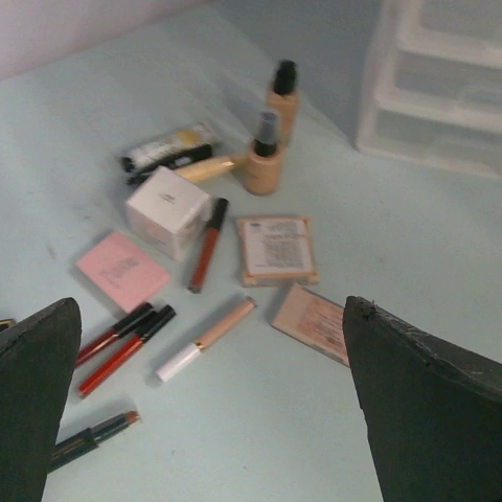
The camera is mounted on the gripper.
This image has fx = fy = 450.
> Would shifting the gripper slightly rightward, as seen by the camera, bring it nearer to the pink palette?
No.
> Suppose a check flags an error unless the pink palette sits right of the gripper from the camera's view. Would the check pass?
No.
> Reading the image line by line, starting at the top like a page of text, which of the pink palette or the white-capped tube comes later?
The white-capped tube.
